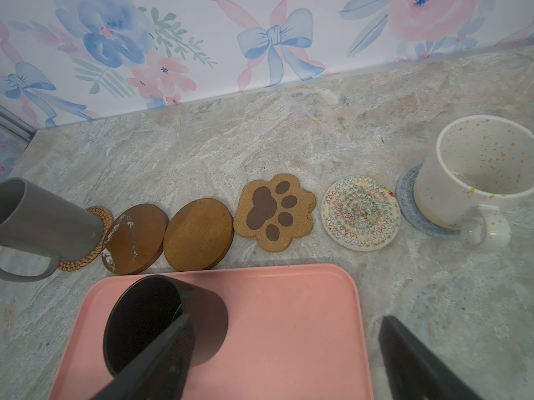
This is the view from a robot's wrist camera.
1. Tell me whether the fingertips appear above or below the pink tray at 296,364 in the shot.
Above
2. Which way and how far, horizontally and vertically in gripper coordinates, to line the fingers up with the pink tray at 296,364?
Right: 0.013 meters; down: 0.176 meters
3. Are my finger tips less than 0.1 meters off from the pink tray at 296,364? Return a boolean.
False
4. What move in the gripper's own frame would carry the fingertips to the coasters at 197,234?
Left: 0.128 meters; down: 0.106 meters; forward: 0.217 meters
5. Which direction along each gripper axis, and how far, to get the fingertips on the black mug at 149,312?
Left: 0.149 meters; down: 0.129 meters; forward: 0.110 meters
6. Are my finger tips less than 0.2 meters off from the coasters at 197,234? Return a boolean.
False
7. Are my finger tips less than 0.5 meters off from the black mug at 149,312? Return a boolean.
True
